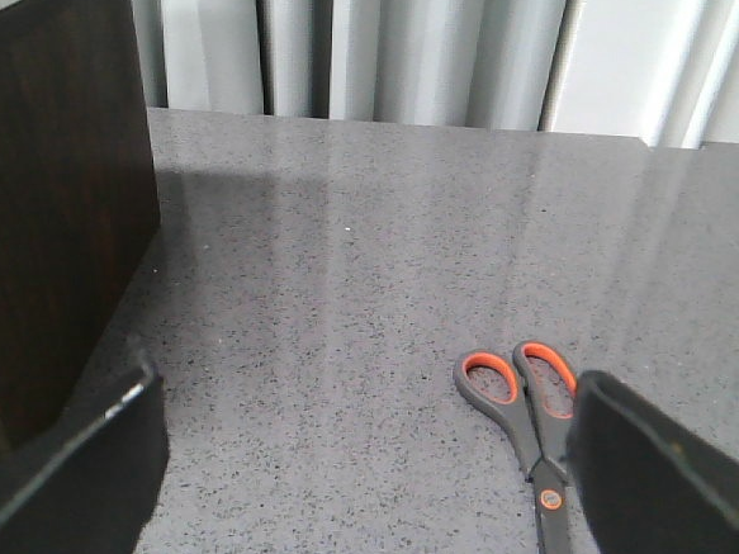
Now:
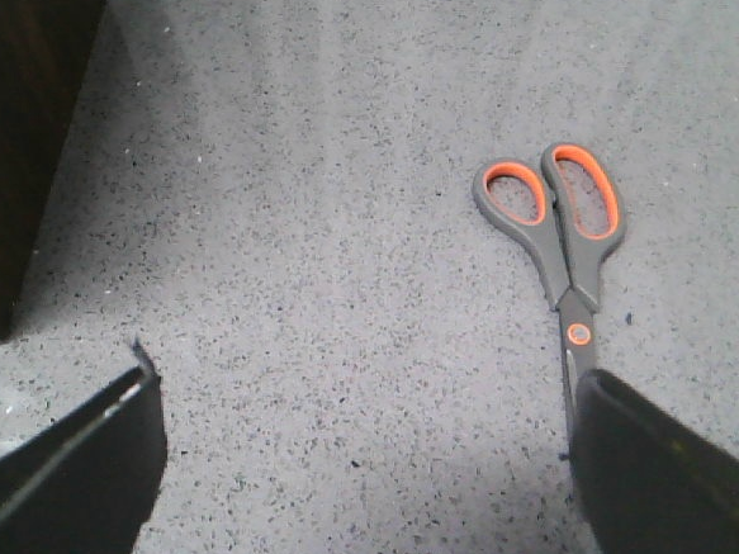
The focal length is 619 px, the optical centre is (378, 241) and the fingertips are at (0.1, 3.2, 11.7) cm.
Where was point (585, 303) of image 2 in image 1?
[556, 474]
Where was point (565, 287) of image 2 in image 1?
[537, 458]
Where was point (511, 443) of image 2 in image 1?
out of view
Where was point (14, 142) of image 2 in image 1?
[74, 310]
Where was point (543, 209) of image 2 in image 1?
[514, 392]
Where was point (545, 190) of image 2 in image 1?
[516, 376]
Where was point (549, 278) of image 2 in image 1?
[522, 449]
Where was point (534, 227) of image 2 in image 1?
[507, 406]
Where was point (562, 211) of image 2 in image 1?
[532, 395]
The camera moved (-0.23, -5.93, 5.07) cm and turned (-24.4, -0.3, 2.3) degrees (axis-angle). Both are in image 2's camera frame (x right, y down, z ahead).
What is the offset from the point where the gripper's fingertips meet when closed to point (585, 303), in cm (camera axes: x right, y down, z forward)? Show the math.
In image 1: (556, 474)
Lens distortion: small
Corrected for the turn = (556, 474) rotated by (24.4, 0.3, -2.3) degrees = (552, 194)
Parallax in y = 194 − 303 = -109 px
Pixels from centre = 194 − 241 = -47 px
Depth = (focal length × move down − pixels from centre × move ahead) / parallax = (619 × (-5.93) − (-47) × 5.07) / (-109) = (-3670.67 − (-238.29)) / (-109) = -3432.38 / (-109) = 31.5 cm
Right of the camera = (x − centre x) × depth / focal length = (585 − 378) × 31.5 / 619 = 10.5 cm
Down from the camera = (y − centre y) × depth / focal length = (303 − 241) × 31.5 / 619 = 3.2 cm
Offset = (right, down, depth) − fingertips = (10.5, 3.2, 31.5) − (0.1, 3.2, 11.7) = (10.4, 0.0, 19.8) cm
Between the fingers? no
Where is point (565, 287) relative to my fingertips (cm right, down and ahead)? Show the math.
In image 1: (537, 458)
Lens distortion: small
Corrected for the turn = (537, 458) rotated by (24.4, 0.3, -2.3) degrees = (535, 180)
Parallax in y = 180 − 287 = -107 px
Pixels from centre = 180 − 241 = -61 px
Depth = (focal length × move down − pixels from centre × move ahead) / parallax = (619 × (-5.93) − (-61) × 5.07) / (-107) = (-3670.67 − (-309.27)) / (-107) = -3361.4 / (-107) = 31.4 cm
Right of the camera = (x − centre x) × depth / focal length = (565 − 378) × 31.4 / 619 = 9.5 cm
Down from the camera = (y − centre y) × depth / focal length = (287 − 241) × 31.4 / 619 = 2.3 cm
Offset = (right, down, depth) − fingertips = (9.5, 2.3, 31.4) − (0.1, 3.2, 11.7) = (9.4, -0.9, 19.7) cm
Between the fingers? no
